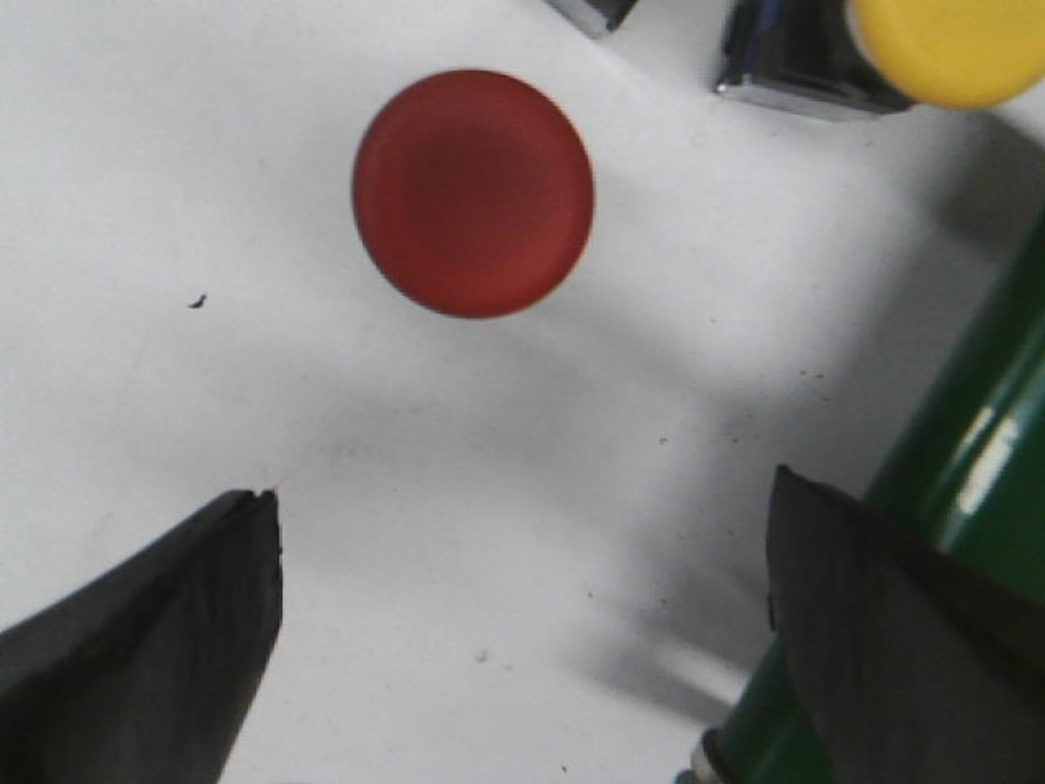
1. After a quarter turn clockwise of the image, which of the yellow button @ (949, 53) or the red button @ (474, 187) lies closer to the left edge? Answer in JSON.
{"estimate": "the red button"}
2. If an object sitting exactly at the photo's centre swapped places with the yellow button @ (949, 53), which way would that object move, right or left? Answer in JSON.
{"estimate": "right"}
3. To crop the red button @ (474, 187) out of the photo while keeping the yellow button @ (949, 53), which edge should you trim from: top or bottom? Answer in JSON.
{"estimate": "bottom"}
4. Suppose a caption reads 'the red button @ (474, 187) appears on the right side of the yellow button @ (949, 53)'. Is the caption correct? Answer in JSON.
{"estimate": "no"}
